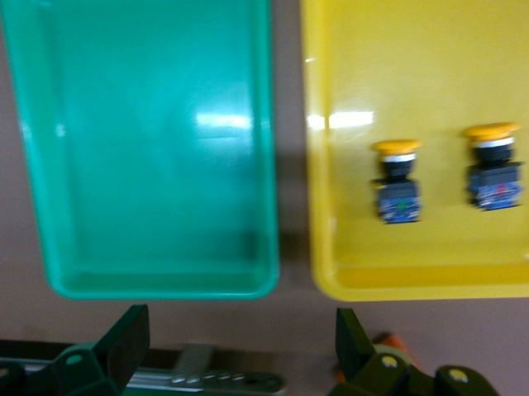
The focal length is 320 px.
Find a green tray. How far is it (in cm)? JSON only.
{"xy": [144, 95], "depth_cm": 32.7}
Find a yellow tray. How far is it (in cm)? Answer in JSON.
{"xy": [423, 70], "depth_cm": 30.4}
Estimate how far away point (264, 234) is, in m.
0.331
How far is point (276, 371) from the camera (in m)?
0.372
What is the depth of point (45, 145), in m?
0.335
